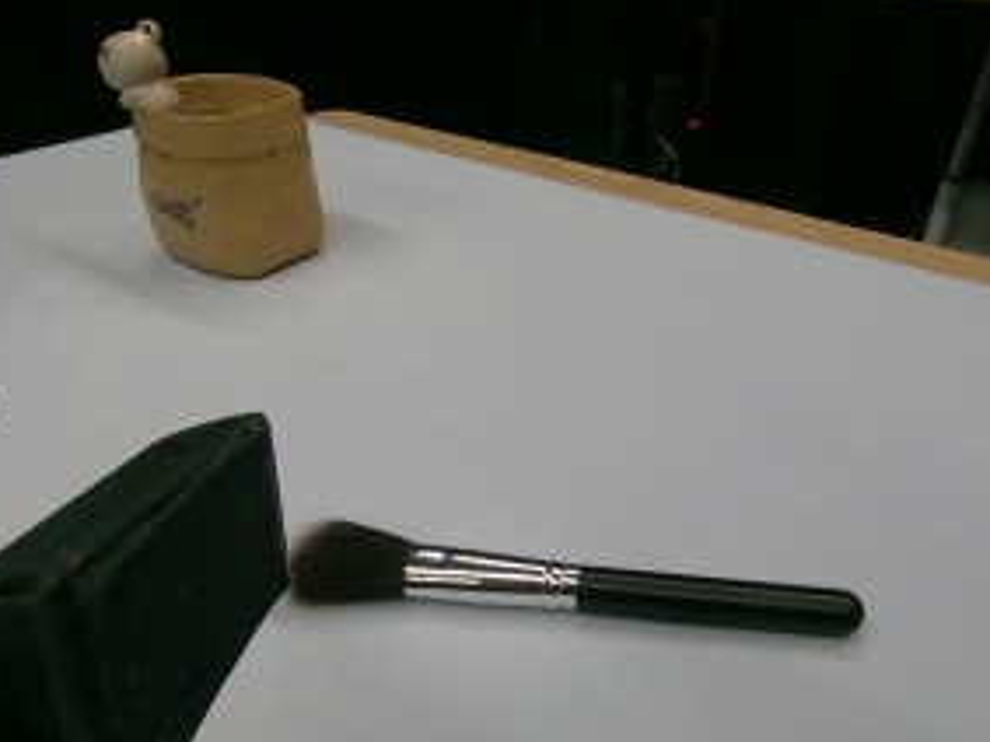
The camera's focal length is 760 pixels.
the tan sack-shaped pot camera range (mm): 339
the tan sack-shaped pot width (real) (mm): 75
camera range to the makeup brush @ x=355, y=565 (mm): 196
